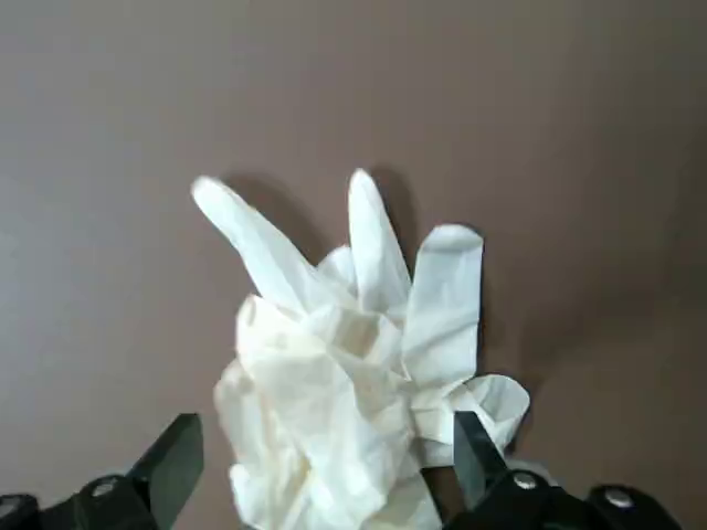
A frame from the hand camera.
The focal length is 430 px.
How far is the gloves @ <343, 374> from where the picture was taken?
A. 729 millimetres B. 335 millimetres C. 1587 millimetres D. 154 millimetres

D

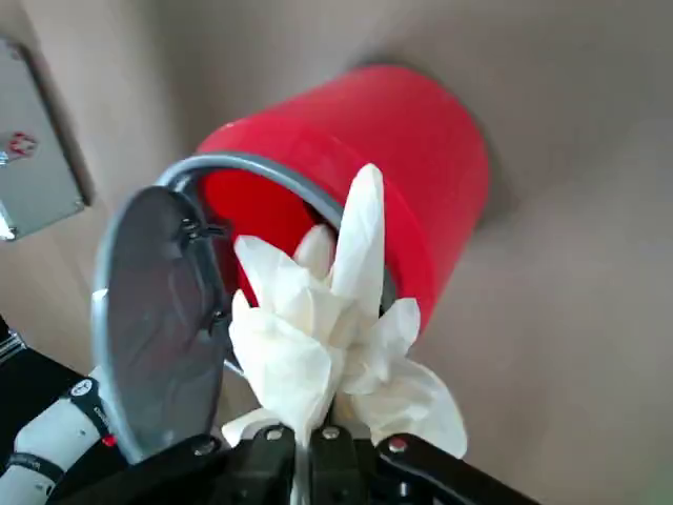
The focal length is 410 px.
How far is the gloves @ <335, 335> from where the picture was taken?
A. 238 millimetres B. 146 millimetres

B

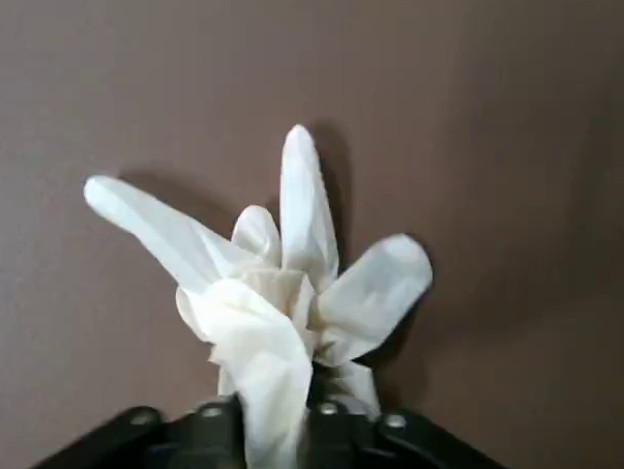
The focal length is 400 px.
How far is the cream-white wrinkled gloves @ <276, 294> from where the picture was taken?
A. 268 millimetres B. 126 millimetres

B

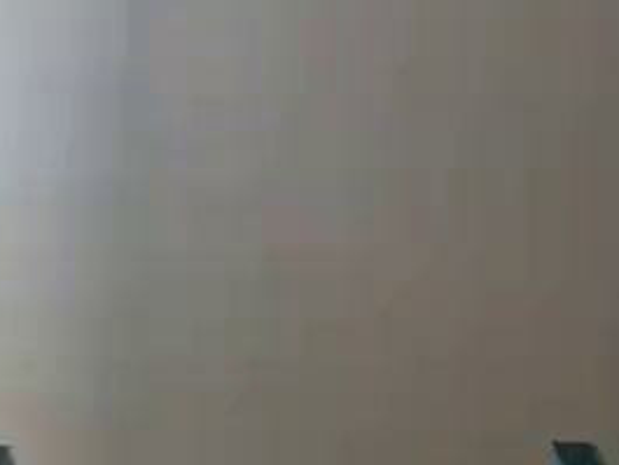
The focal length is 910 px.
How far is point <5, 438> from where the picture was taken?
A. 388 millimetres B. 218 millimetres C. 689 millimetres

C

